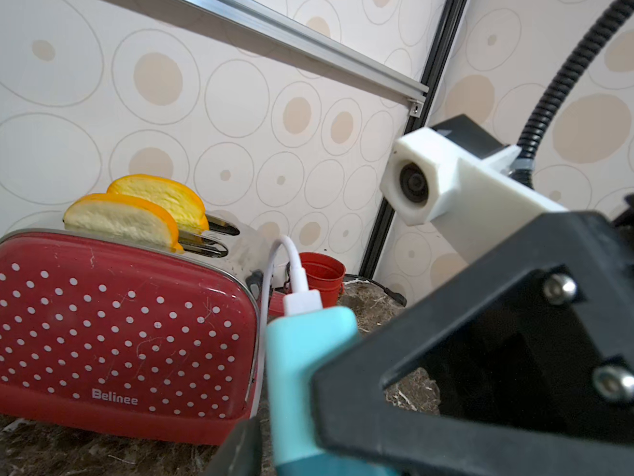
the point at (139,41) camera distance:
40.2 cm
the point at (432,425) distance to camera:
6.5 cm
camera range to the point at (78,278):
28.2 cm
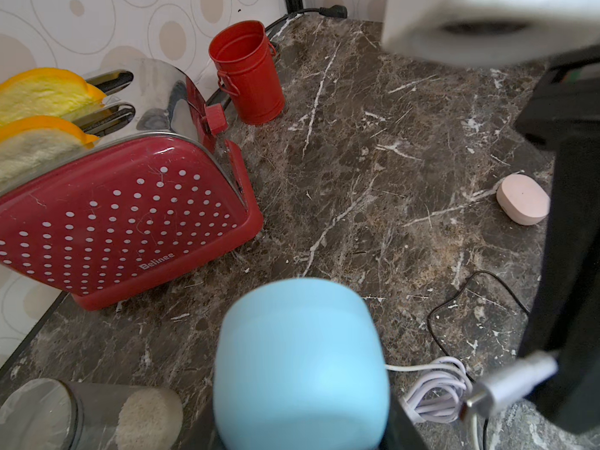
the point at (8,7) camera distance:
34.2 cm
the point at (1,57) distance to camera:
35.0 cm
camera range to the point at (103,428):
22.6 cm
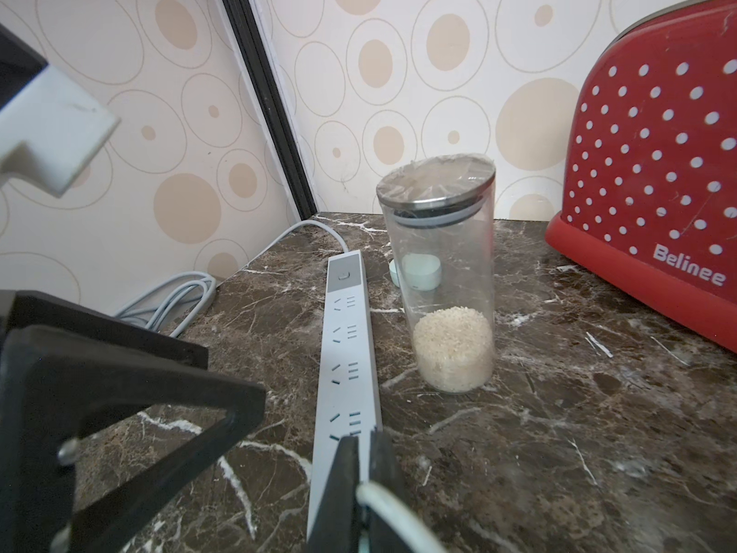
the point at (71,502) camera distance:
7.6 cm
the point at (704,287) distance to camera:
21.4 cm
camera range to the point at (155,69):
43.6 cm
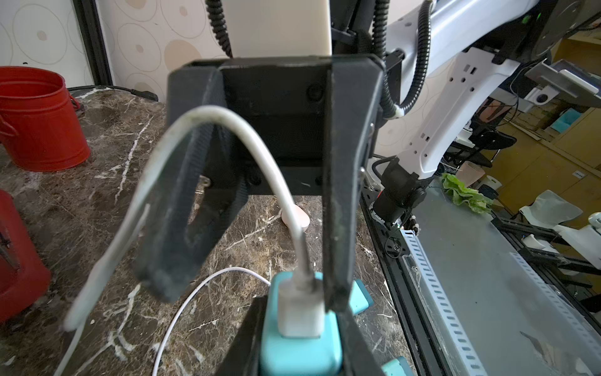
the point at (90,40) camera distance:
52.0 cm
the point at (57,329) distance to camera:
21.9 cm
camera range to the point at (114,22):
52.5 cm
